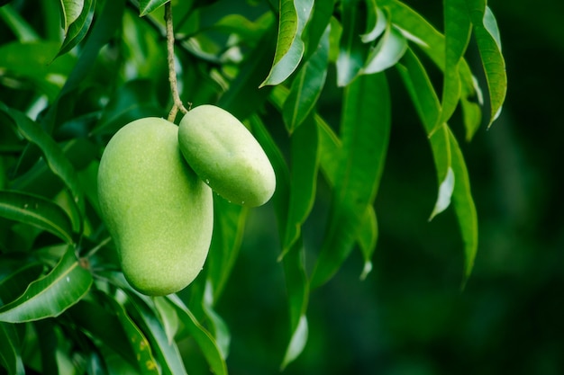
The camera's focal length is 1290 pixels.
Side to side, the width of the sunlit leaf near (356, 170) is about 1.3 inches.
